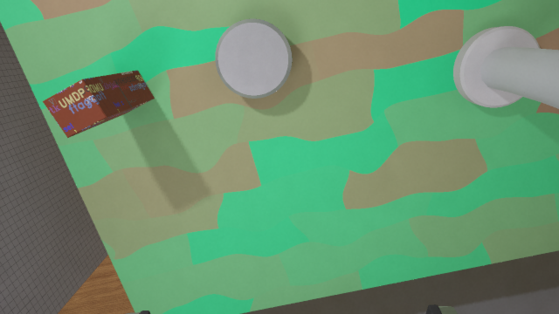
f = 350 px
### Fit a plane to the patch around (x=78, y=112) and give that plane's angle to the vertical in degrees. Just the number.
90

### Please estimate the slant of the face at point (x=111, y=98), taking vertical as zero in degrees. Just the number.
0

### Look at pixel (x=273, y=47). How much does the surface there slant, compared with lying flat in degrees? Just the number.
0

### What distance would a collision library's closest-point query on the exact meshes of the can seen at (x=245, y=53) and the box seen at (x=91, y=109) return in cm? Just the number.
9.1

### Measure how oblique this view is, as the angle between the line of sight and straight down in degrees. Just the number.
18

